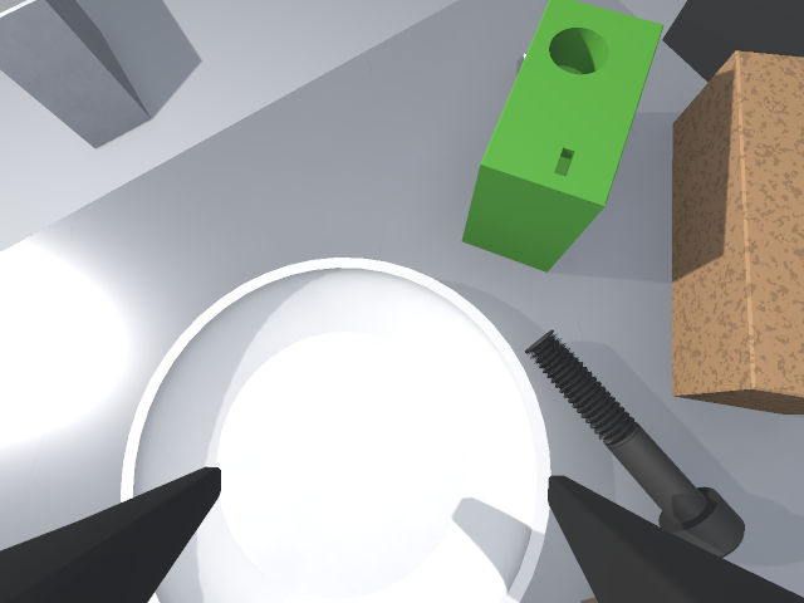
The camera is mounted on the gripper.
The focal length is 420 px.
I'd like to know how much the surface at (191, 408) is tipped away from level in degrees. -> ~24°.
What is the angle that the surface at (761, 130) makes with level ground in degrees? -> ~0°.
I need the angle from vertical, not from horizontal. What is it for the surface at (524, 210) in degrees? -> ~0°.
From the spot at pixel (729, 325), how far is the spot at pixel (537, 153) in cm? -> ~9.6 cm.
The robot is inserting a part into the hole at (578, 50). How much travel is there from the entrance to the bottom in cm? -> ~1.8 cm.
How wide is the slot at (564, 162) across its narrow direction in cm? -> ~0.4 cm.
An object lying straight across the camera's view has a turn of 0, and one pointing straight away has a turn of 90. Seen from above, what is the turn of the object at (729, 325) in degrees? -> ~80°.
